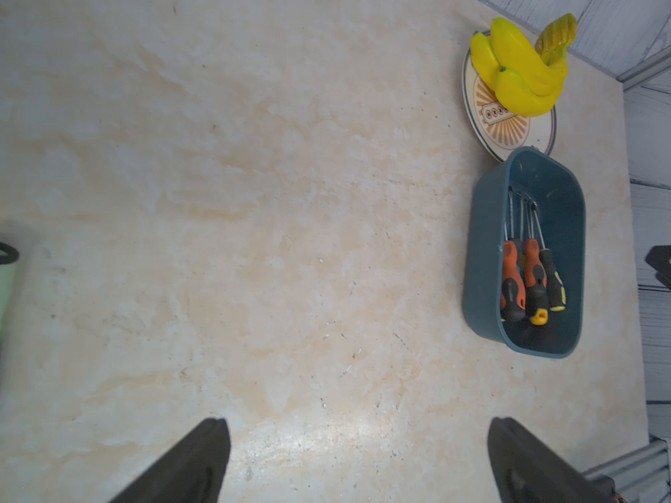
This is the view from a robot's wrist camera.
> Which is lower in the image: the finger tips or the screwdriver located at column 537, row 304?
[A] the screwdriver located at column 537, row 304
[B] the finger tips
B
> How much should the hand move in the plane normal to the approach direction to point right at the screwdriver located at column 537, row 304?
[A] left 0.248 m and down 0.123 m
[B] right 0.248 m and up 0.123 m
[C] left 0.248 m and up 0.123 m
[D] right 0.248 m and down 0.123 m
D
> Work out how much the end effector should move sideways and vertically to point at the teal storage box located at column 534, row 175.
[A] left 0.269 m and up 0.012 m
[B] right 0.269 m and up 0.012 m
B
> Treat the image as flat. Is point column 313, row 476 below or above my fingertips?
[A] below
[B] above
A
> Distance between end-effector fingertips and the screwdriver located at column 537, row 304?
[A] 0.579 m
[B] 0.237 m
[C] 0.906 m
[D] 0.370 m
D
